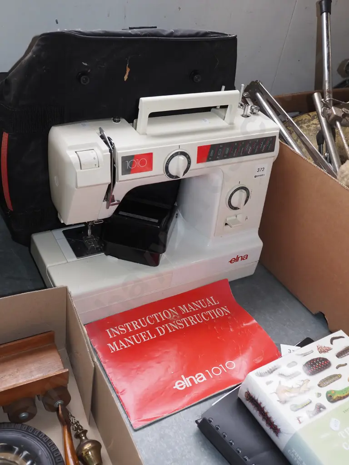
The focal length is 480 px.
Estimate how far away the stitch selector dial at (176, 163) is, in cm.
72.5
